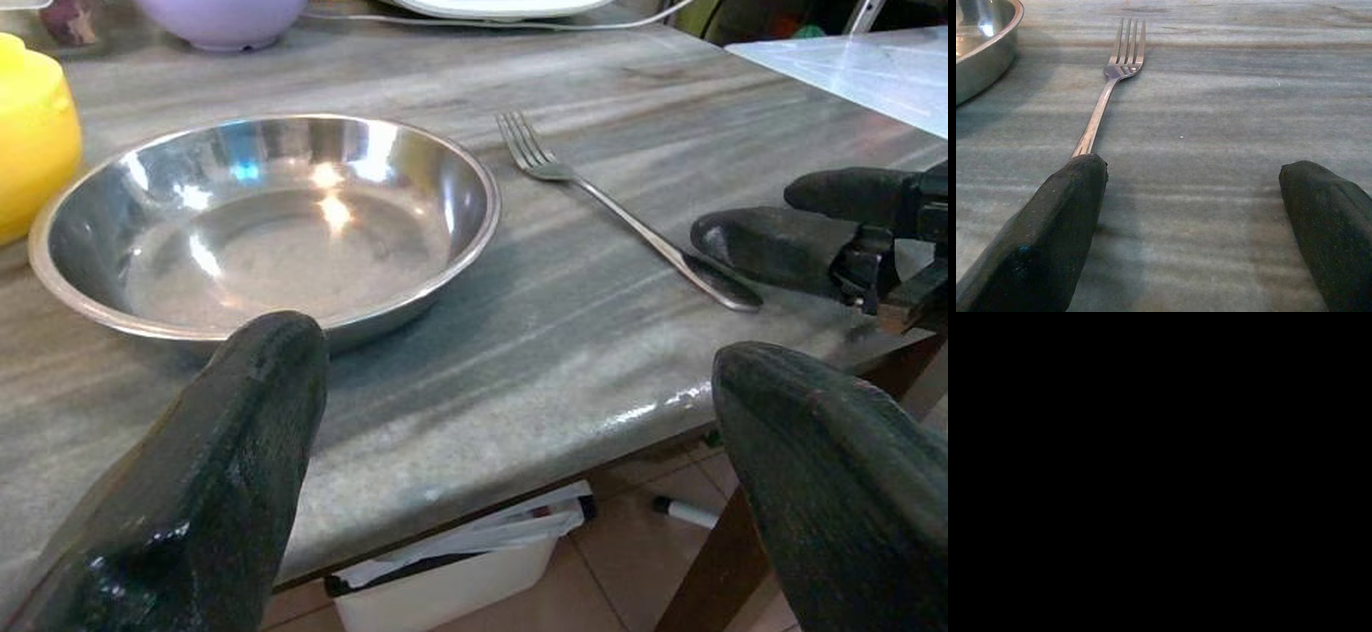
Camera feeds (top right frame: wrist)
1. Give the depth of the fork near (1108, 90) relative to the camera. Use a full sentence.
From where the picture was taken, the fork near (1108, 90) is about 5.8 inches away.
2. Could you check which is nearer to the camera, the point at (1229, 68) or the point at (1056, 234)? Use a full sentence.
Of the point at (1056, 234) and the point at (1229, 68), the one nearer the lens is the point at (1056, 234).
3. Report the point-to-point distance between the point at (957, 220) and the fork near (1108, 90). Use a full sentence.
The point at (957, 220) and the fork near (1108, 90) sit about 3.6 inches from each other.
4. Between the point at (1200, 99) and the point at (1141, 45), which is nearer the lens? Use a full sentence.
Between the point at (1141, 45) and the point at (1200, 99), the one more in the foreground is the point at (1200, 99).
